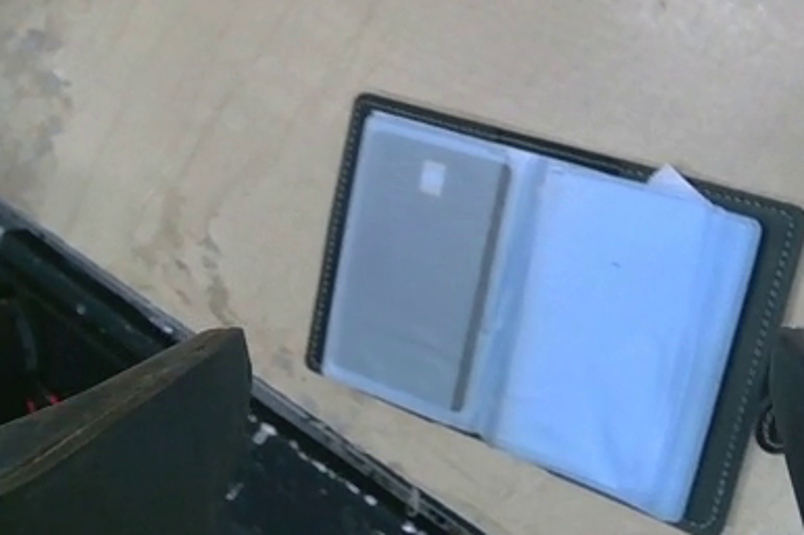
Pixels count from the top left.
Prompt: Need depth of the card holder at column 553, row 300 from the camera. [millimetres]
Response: 283 mm

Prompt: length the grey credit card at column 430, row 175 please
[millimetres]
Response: 91 mm

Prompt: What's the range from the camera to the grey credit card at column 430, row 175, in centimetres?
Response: 30 cm

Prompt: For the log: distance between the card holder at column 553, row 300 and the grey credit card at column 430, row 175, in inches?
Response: 2 in

